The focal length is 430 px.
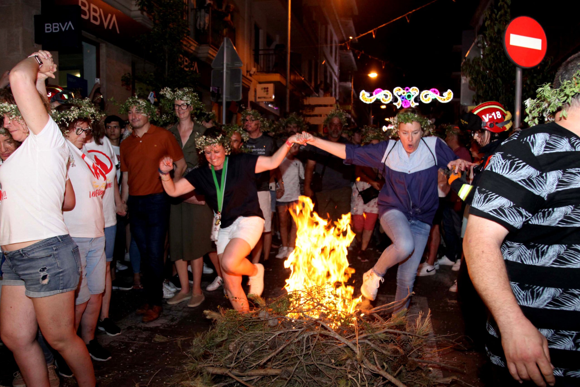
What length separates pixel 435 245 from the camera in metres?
7.38

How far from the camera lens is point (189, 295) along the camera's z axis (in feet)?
19.2

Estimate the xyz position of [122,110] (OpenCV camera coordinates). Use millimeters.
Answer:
(-2141, -1066, 5465)

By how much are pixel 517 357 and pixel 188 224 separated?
4695 mm

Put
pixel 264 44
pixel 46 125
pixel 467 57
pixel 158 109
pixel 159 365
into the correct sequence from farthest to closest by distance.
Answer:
pixel 264 44, pixel 467 57, pixel 158 109, pixel 159 365, pixel 46 125

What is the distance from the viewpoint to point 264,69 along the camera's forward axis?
24.9 meters

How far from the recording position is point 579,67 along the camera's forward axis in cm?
195

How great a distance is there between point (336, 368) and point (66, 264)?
1999 mm

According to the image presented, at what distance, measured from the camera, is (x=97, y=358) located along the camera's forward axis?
405 cm

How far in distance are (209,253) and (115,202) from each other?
162 centimetres

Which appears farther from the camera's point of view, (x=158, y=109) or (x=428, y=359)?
(x=158, y=109)

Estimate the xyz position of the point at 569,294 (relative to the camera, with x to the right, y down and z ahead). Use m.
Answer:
(1.24, 0.45, 1.89)

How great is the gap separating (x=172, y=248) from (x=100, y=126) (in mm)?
1924

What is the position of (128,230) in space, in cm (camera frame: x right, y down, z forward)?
(-276, 63, 727)

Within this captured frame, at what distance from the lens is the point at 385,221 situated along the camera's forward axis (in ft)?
15.8

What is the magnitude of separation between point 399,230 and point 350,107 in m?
49.0

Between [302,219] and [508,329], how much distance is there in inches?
162

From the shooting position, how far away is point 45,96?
321cm

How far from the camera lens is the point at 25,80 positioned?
2764mm

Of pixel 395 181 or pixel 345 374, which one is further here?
pixel 395 181

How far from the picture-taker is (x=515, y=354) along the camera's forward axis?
1.74 m

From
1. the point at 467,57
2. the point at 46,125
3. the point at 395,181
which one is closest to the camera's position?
the point at 46,125

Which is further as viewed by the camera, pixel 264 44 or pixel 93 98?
pixel 264 44
